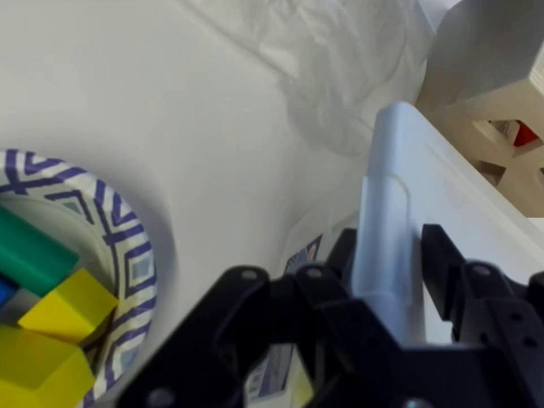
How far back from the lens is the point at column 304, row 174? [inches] 12.6 inches
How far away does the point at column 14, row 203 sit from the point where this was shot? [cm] 25.4 centimetres
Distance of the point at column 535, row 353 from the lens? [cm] 8.1 centimetres
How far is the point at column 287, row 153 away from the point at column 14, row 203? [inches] 6.9 inches
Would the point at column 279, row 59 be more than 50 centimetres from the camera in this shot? nope
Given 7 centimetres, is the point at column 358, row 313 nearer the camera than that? nope
